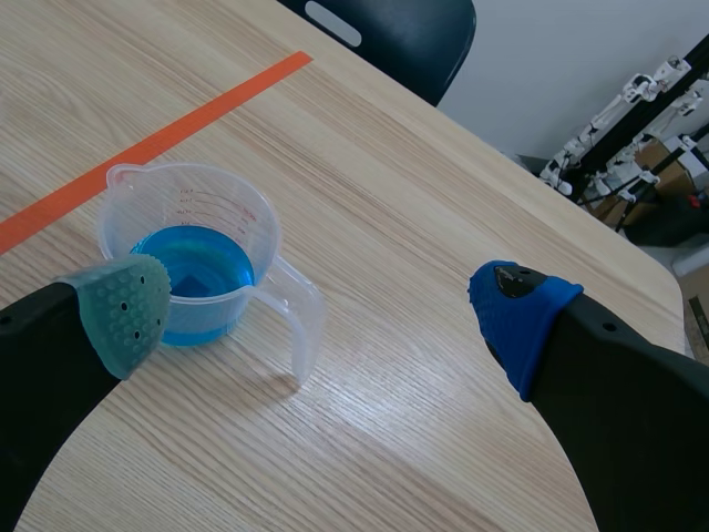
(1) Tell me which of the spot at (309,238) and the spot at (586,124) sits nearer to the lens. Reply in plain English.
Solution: For the spot at (309,238) versus the spot at (586,124), closer to the camera is the spot at (309,238).
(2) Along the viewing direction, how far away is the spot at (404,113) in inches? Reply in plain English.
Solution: From where the picture was taken, the spot at (404,113) is about 20.2 inches away.
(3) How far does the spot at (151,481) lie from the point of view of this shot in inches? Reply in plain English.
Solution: In camera coordinates, the spot at (151,481) has a depth of 9.3 inches.
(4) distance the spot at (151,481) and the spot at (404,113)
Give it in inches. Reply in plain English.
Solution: In the real scene, the spot at (151,481) and the spot at (404,113) are separated by 17.3 inches, point to point.
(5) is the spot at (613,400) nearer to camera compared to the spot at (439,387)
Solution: Yes
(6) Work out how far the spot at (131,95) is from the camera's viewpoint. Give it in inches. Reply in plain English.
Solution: In camera coordinates, the spot at (131,95) has a depth of 14.9 inches.
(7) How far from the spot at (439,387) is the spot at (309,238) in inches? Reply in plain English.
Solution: The straight-line distance between the spot at (309,238) and the spot at (439,387) is 6.3 inches.
